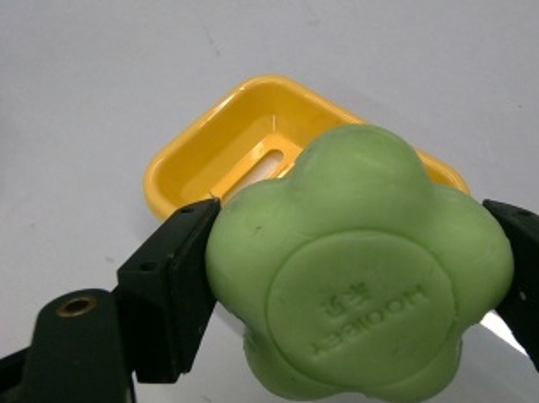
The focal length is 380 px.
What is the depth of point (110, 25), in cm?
28.6
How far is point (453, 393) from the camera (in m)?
0.153
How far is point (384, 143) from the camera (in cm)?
6.9
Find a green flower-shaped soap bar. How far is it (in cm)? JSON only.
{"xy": [360, 257], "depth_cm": 6.6}
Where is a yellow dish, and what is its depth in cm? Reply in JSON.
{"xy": [240, 145], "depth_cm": 20.4}
